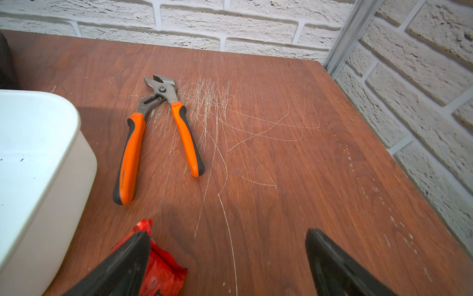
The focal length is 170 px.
Input: Looking at the image, how far left or right of the fingertips is the red tea bag at pixel [164, 269]? No need to be exact.
Output: 47 millimetres to the left.
Input: How far ahead of the fingertips is the red tea bag at pixel [164, 269], measured along the gripper's pointing direction? No need to be exact.
Output: Roughly 6 millimetres.
Input: I'm the arm. In my wrist camera, how far is the red tea bag at pixel [164, 269] above or below where I'm pointing? No need to be exact.
Output: 39 millimetres down.
